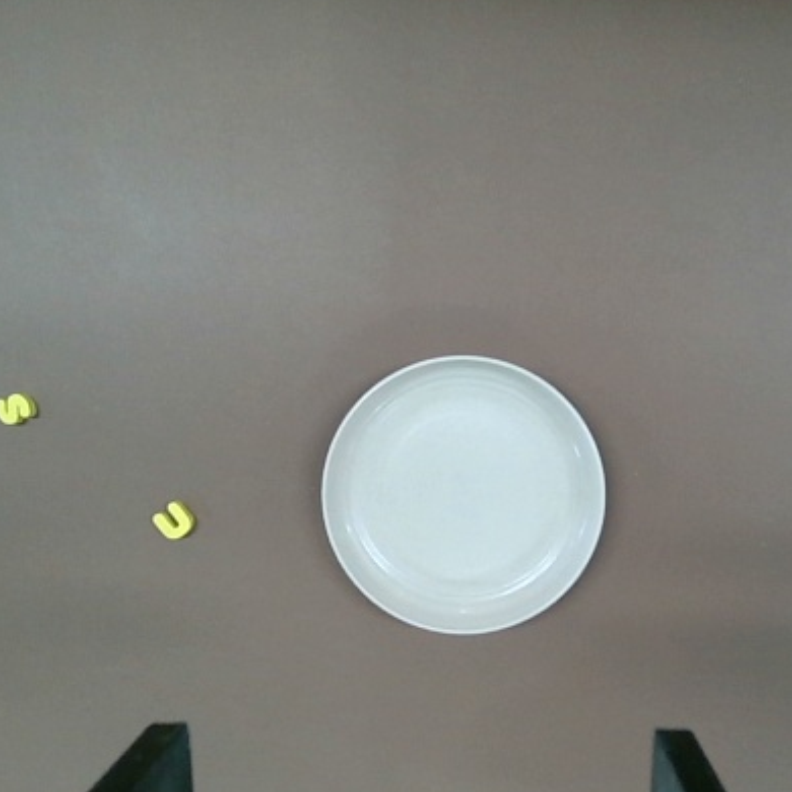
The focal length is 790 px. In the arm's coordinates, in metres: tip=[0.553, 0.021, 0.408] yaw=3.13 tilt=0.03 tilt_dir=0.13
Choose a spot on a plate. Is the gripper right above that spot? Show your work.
Plate: pixel (464, 482)
Going straight down, the gripper lands at: (476, 475)
Offset right in the image ≈ -0.009 m
Offset up in the image ≈ -0.006 m
Image right, in the arm's axes = (cos(yaw), sin(yaw)) = (cos(3.13), sin(3.13)) = (-1.000, 0.012)
Image up, in the arm's axes = (-sin(yaw), cos(yaw)) = (-0.012, -1.000)
Move = offset right × image right + offset up × image up = -0.009 × (-1.000, 0.012) + (-0.006) × (-0.012, -1.000) = (0.009, 0.006) m
New position = tip + move = (0.553, 0.021) + (0.009, 0.006) = (0.562, 0.027) m
Length of the move = √(0.009² + 0.006²) = 0.011 m
Lined up (within 0.02 m)? 0.011 < 0.02, so yes
